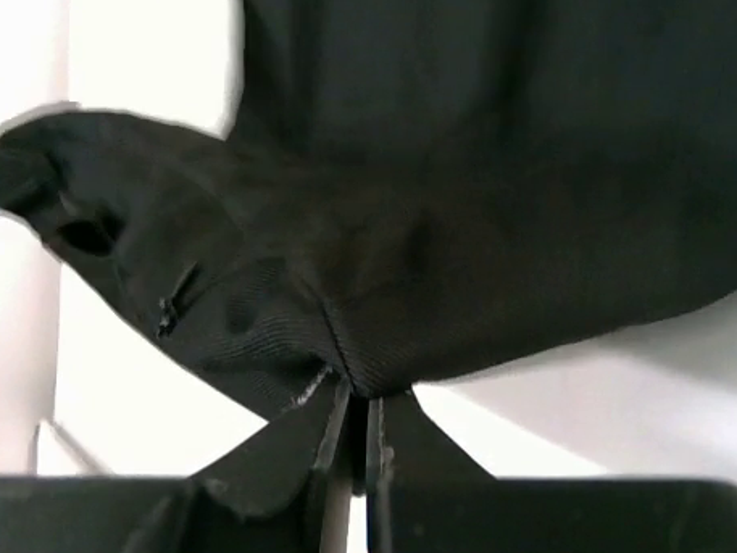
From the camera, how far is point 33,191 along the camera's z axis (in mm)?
391

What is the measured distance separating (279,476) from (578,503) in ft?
0.171

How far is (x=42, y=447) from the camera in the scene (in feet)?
2.709

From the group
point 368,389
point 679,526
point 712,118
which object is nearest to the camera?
point 679,526

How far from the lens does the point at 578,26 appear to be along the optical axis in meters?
0.273

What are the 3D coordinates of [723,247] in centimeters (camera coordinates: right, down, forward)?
(12.8, -1.0, 22.2)

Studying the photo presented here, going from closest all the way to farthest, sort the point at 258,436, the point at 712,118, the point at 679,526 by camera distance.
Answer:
the point at 679,526, the point at 258,436, the point at 712,118

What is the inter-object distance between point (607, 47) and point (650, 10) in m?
0.021

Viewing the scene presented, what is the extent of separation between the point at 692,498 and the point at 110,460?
766mm

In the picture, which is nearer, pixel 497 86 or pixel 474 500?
pixel 474 500

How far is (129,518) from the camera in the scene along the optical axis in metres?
0.033

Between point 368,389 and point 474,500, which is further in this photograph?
point 368,389

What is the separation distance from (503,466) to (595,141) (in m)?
0.155

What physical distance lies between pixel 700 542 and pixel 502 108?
28.4cm

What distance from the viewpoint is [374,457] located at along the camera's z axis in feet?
0.296

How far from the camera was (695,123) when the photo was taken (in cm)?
24.8

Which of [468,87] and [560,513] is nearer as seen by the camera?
[560,513]

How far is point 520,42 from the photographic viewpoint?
289 millimetres

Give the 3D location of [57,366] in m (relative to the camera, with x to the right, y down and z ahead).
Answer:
(-0.409, 0.119, 0.837)

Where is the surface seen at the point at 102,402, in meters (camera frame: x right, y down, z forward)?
(-0.302, 0.143, 0.720)

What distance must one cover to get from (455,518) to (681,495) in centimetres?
1.2

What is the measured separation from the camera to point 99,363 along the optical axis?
0.729m

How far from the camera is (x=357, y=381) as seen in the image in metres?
0.127
